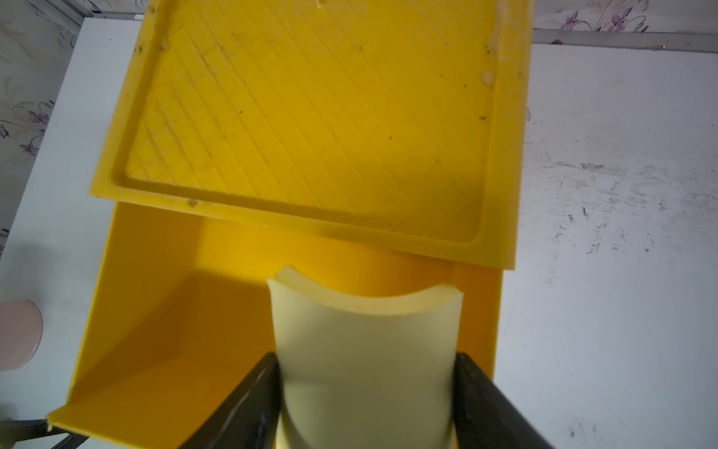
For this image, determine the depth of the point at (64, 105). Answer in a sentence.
The camera is separated from the point at (64, 105) by 41.7 cm.

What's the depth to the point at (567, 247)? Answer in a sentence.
Measured from the camera, the point at (567, 247) is 28.7 cm away.

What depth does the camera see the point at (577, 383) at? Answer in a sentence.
The z-distance from the camera to the point at (577, 383) is 26.6 cm.

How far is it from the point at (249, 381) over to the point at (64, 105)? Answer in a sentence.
The direct distance between the point at (249, 381) and the point at (64, 105) works out to 61.4 cm.

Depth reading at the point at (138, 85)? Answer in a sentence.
The point at (138, 85) lies at roughly 11.7 cm from the camera.

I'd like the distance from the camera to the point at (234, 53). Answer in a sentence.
The distance between the lens and the point at (234, 53) is 11.7 cm.

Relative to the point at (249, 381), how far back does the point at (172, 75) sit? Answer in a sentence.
Subtracting the depth of the point at (249, 381) from that of the point at (172, 75) gives 4.3 cm.

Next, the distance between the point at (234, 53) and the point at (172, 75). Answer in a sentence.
A string stretched from the point at (234, 53) to the point at (172, 75) would measure 3.2 cm.

